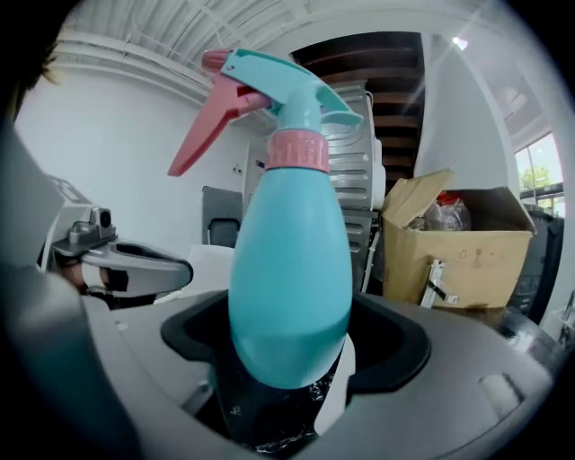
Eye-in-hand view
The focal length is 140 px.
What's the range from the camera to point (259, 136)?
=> Around 2.3 meters
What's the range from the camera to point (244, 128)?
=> Around 2.0 meters
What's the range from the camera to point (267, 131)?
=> Around 2.4 meters
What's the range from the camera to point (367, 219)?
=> Around 0.6 meters
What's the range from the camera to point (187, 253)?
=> Around 1.5 meters
